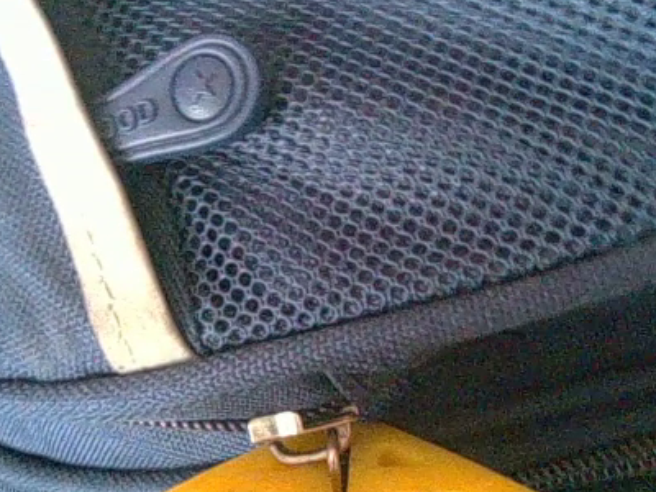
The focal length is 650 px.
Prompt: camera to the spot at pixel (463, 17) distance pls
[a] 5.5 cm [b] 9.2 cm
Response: b

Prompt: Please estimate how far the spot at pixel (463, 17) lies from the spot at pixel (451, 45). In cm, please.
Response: 0.5 cm

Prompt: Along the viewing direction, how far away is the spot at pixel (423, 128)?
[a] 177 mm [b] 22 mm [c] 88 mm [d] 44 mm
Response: c

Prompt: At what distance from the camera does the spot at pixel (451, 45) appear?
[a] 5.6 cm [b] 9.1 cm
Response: b

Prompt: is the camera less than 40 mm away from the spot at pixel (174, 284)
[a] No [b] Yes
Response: a

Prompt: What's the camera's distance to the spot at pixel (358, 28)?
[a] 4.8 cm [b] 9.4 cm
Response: b

